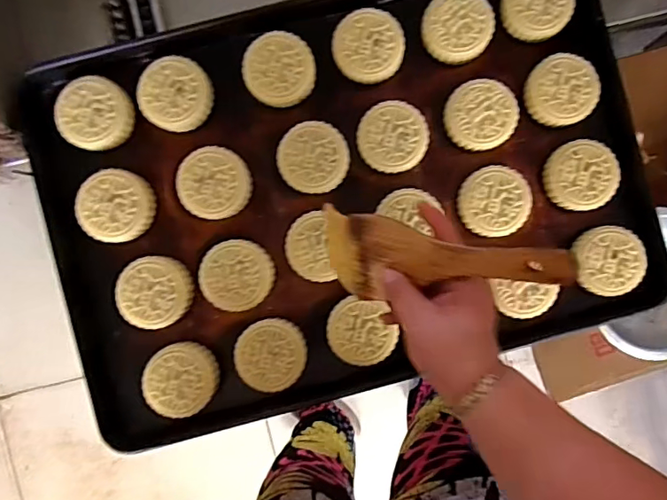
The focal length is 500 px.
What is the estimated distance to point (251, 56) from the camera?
0.51 m

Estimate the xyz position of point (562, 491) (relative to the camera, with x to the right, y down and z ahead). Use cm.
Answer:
(15.5, 16.2, 33.2)

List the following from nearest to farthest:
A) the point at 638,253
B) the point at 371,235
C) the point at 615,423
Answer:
the point at 371,235 < the point at 638,253 < the point at 615,423

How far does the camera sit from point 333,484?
76.6 cm

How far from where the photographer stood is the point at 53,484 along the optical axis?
1.27 metres

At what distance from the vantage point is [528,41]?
20.09 inches

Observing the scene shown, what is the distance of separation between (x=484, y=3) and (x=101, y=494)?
133.7 cm

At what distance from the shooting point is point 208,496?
1249 millimetres

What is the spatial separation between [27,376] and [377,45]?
3.980 feet

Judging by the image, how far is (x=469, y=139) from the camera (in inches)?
19.65

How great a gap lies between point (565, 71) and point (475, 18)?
0.11m

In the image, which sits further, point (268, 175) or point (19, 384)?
point (19, 384)

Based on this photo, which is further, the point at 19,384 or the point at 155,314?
the point at 19,384

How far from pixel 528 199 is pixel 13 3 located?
0.58 metres

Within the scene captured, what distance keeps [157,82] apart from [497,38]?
14.01 inches

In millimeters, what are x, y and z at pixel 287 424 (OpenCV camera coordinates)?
(-102, 404, 1199)

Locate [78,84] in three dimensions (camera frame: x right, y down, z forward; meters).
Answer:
(-0.253, -0.167, 0.525)

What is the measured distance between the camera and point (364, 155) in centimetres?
51.0

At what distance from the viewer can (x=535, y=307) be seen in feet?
1.63

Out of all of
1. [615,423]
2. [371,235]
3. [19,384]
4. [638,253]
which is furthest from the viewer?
[19,384]

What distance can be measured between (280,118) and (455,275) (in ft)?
0.88

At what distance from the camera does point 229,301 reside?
0.52 meters

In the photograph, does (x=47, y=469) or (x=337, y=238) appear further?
(x=47, y=469)
